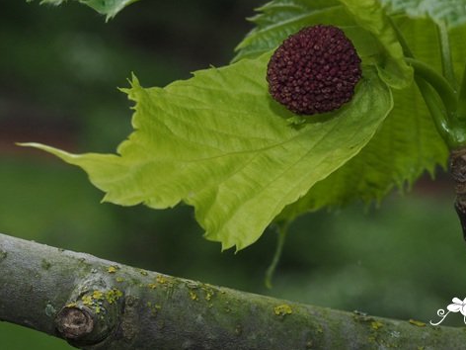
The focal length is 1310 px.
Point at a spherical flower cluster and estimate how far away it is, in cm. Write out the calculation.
Position in the image: (314, 70)
Opposite edges: (271, 96), (353, 46)
Span in pixels = √((353 - 271)² + (96 - 46)²) = 96 px
Real span ≈ 2.0 cm
Distance = focal length · real span / span in pixels = 1310 · 2.0 / 96 = 27.3 cm
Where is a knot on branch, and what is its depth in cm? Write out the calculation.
Position in the image: (90, 312)
Opposite edges: (65, 338), (116, 288)
Span in pixels = √((116 - 65)² + (338 - 288)²) = 71 px
Real span ≈ 1.3 cm
Distance = focal length · real span / span in pixels = 1310 · 1.3 / 71 = 24.0 cm
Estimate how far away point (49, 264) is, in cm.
25.2
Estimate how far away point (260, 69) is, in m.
0.282
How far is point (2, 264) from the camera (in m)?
0.250
